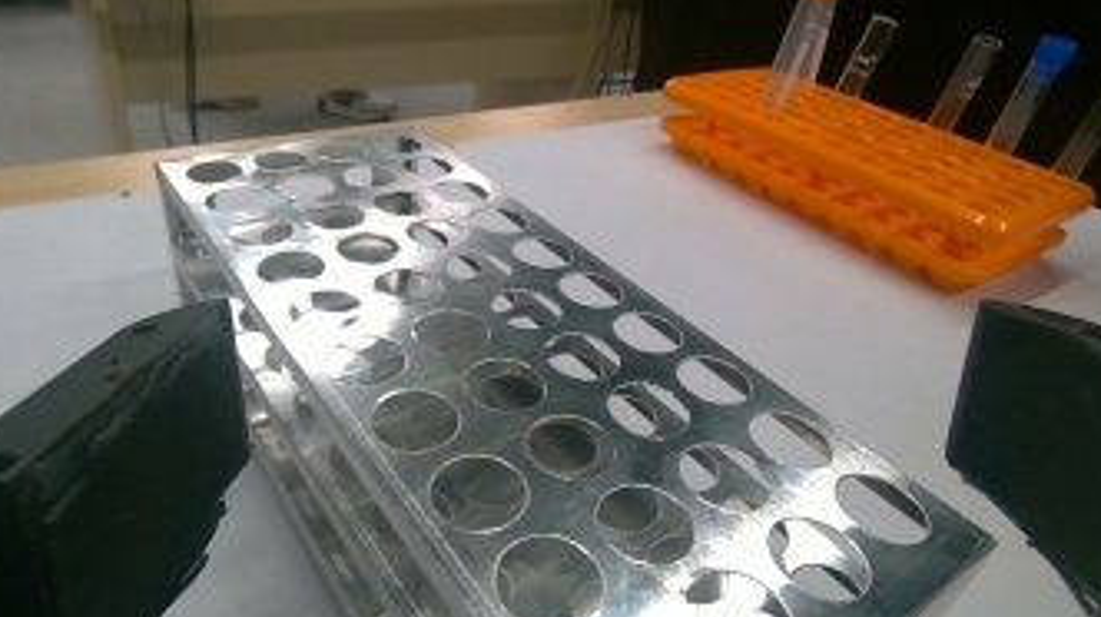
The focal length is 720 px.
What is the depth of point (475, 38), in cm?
172.2
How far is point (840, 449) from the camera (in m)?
0.16
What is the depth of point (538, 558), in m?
0.13
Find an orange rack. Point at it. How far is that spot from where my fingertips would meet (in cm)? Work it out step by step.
Where the fingertips would meet: at (585, 352), depth ≈ 11.2 cm
Orange rack: at (943, 204), depth ≈ 37.2 cm
Forward = object depth − fingertip depth = 37.2 − 11.2 = 26.0 cm
Right of the fingertips ≈ 21.2 cm
Down from the fingertips ≈ -6.2 cm
Distance = √(forward² + right² + down²) = √(26.0² + 21.2² + (-6.2)²) = 34.1 cm
